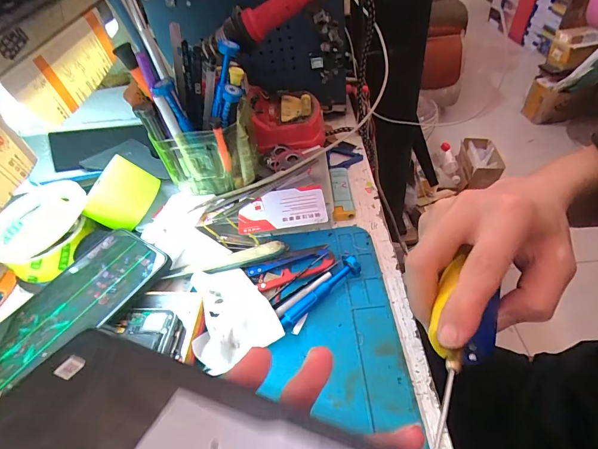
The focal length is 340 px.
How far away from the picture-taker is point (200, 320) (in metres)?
0.27

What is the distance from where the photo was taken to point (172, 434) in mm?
122

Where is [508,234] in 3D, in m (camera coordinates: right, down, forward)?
(0.121, 0.006, 0.199)

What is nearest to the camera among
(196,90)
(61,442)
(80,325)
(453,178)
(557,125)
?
(61,442)

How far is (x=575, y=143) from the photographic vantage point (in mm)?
2035

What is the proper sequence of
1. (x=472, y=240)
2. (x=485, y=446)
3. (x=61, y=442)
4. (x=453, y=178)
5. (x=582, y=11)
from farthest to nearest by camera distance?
1. (x=582, y=11)
2. (x=453, y=178)
3. (x=485, y=446)
4. (x=472, y=240)
5. (x=61, y=442)

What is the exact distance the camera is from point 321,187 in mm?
358

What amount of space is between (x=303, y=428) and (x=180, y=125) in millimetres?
258

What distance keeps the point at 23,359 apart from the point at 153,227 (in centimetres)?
13.7

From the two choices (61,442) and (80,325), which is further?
(80,325)

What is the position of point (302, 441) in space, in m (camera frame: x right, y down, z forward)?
(0.001, 0.076, 0.120)

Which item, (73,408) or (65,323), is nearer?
(73,408)

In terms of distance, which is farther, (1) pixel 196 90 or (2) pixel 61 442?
(1) pixel 196 90

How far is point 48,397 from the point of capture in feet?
0.44

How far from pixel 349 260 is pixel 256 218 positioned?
9.8cm

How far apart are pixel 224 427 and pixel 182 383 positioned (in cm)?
2.6

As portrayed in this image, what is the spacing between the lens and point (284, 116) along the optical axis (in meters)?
0.41

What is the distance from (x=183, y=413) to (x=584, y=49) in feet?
7.92

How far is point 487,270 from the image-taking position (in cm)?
19.2

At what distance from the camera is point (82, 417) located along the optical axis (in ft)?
0.42

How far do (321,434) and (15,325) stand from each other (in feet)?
0.90

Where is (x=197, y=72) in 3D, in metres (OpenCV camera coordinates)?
(-0.086, -0.129, 0.293)

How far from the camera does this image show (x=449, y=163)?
61.36 inches
